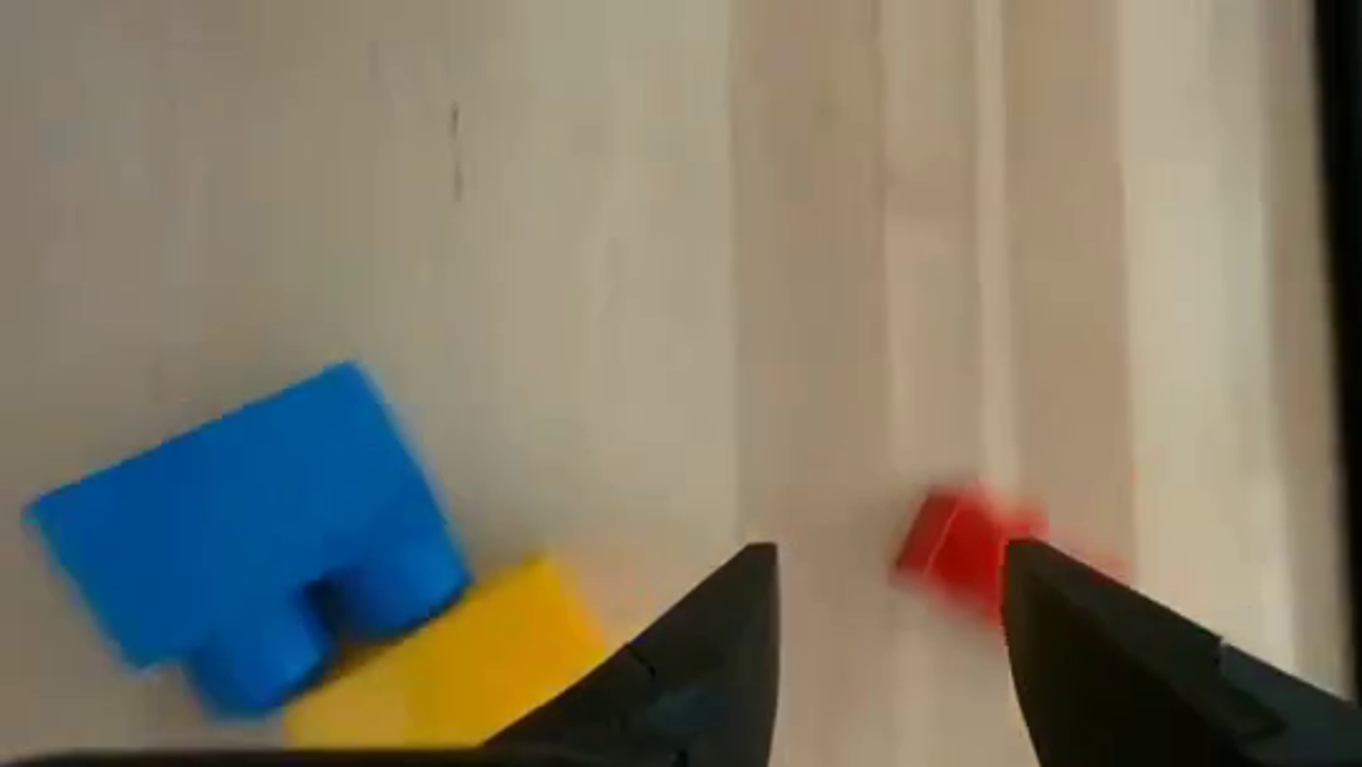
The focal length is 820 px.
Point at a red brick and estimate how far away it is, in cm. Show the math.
Position in the image: (967, 546)
Endpoints: (943, 596), (996, 496)
Span in the image = √((996 − 943)² + (596 − 496)²) = 113 px
Physical span ≈ 3.6 cm
Distance = focal length × physical span ÷ span in the image = 820 × 3.6 ÷ 113 = 26.1 cm
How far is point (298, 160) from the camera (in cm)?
19.9
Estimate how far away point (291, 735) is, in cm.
16.7
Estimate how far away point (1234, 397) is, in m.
0.30
